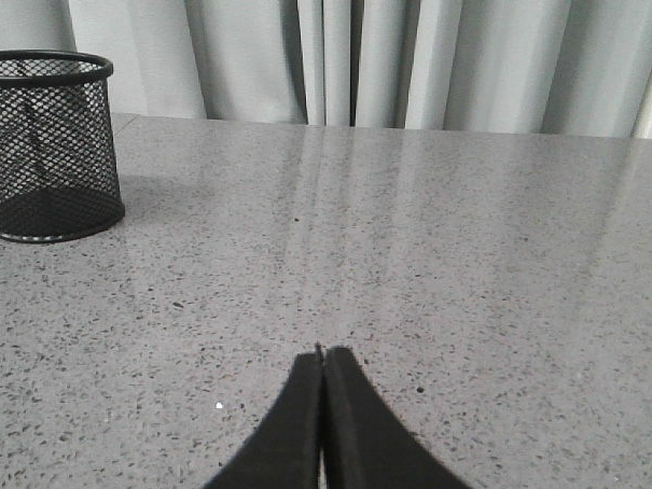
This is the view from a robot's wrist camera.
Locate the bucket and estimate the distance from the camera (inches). (47, 144), 12 inches
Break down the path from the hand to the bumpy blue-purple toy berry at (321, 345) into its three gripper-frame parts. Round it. no bumpy blue-purple toy berry visible
